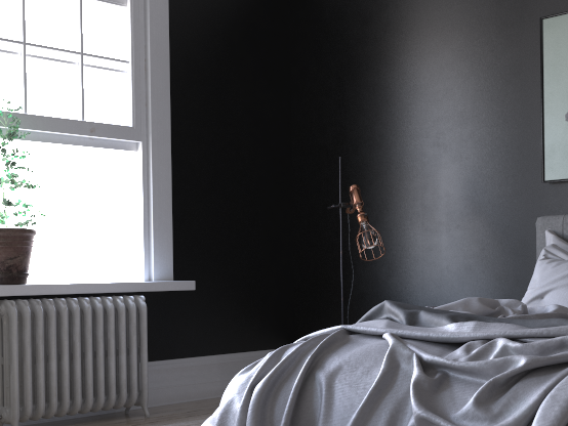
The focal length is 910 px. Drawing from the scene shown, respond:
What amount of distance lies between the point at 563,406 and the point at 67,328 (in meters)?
3.54

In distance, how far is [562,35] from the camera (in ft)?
19.6

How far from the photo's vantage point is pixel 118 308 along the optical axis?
19.5 feet

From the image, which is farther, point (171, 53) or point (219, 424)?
point (171, 53)

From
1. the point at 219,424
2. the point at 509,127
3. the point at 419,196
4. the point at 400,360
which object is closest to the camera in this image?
the point at 400,360

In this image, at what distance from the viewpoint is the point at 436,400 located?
3.26 meters

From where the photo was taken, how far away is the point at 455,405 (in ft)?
10.5

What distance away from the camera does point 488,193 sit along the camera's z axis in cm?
635

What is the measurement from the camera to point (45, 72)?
5.98 m

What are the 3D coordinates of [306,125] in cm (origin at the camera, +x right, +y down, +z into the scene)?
(18, -72, 760)

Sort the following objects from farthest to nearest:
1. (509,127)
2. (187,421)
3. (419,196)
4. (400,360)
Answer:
(419,196) > (509,127) > (187,421) > (400,360)

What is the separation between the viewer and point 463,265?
6459 mm

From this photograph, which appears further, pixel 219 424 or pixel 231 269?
pixel 231 269

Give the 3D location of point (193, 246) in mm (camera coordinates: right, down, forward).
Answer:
(-688, 254, 6879)

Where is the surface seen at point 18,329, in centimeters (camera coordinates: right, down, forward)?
(-162, 71, 550)

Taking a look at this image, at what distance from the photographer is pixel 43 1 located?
19.7ft

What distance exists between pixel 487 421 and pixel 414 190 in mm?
3848

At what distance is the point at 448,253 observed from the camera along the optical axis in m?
6.56

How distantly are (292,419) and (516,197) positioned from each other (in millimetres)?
3123

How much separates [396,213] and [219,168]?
1.41 metres

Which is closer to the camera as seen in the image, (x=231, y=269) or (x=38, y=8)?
(x=38, y=8)

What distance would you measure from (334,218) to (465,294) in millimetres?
1366

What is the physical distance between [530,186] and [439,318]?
244 centimetres
